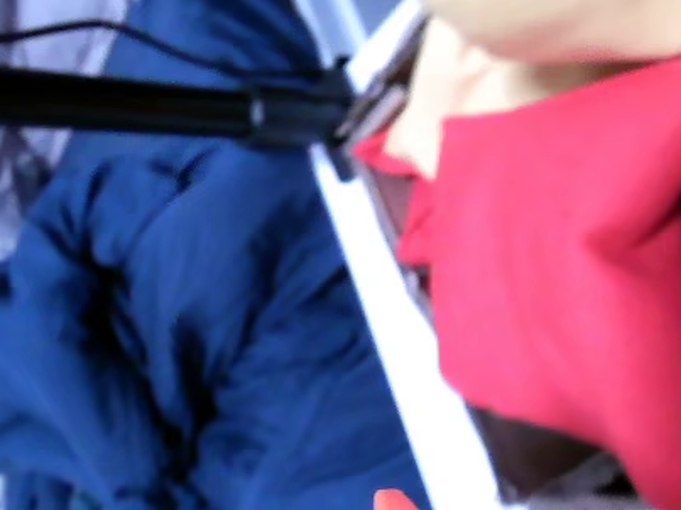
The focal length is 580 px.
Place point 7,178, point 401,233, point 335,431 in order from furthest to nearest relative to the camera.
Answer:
point 7,178 → point 335,431 → point 401,233

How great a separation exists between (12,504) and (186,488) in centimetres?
40.6

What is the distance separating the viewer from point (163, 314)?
44.5 cm

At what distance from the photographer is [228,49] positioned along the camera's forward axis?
1.543 ft

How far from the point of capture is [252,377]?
450 mm

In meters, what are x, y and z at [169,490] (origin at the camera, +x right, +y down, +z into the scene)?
(-0.140, 0.193, 0.499)

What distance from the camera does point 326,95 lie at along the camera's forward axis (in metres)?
0.269

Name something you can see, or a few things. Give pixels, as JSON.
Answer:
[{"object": "bag", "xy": [572, 265]}]

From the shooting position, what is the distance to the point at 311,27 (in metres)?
0.504

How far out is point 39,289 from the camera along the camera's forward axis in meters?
0.479

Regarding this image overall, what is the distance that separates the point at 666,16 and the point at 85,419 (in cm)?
47.6

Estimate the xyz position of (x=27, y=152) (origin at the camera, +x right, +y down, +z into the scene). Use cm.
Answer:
(-36.9, -12.1, 68.8)

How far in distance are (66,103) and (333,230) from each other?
0.244 meters

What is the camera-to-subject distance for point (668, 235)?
98mm

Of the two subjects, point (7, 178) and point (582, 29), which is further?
point (7, 178)

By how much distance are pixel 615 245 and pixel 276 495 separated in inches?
14.64

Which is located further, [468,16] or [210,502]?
[210,502]

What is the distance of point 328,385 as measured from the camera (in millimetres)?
414
